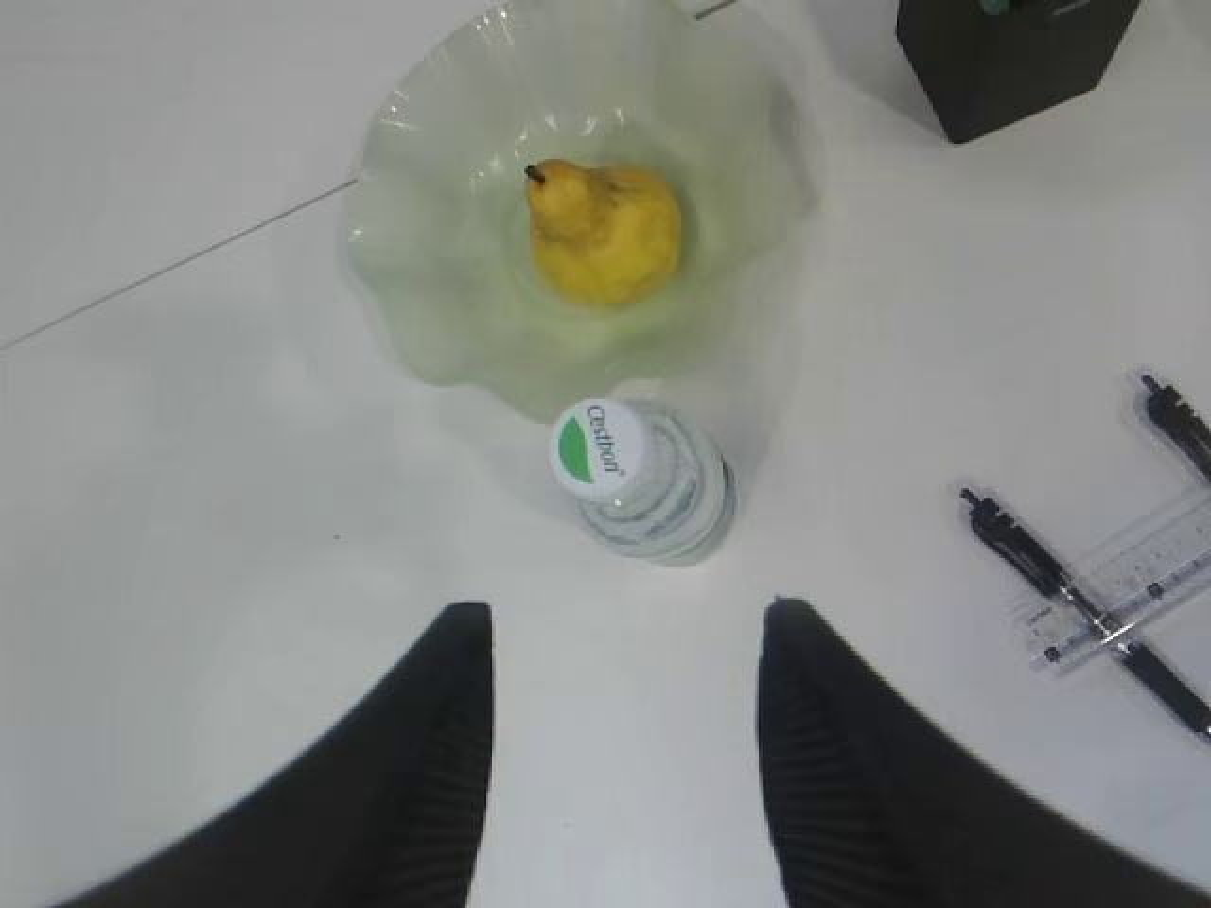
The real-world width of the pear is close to 7.0 cm.
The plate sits 47.1 cm from the camera.
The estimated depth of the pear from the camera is 41.7 cm.
